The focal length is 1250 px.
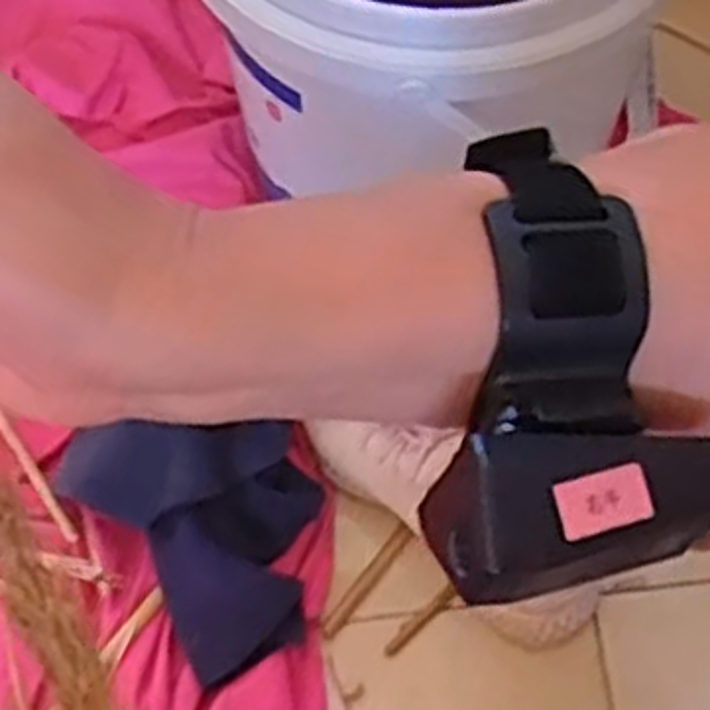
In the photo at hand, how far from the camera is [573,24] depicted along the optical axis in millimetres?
590

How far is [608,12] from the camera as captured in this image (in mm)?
593

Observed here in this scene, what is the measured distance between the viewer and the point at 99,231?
245 millimetres

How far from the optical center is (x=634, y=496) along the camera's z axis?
0.277 m

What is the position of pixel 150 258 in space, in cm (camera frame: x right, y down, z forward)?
(-4.0, -1.9, 24.8)

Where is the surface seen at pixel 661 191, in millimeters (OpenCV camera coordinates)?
(72, -38, 288)

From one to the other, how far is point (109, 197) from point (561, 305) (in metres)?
0.099

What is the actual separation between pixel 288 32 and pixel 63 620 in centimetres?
36.8

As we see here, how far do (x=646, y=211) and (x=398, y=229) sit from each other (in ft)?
0.198

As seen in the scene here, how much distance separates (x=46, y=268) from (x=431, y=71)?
1.286ft

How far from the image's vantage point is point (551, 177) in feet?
0.959

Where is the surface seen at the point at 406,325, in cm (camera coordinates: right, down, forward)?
(1.1, -0.7, 27.1)

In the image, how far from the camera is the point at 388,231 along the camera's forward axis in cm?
26.8

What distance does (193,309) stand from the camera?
0.251 meters

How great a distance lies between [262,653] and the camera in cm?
73.4

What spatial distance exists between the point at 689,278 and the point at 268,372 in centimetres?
9.7

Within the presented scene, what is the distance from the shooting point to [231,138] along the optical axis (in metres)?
0.884

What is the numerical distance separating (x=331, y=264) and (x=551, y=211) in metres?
0.055
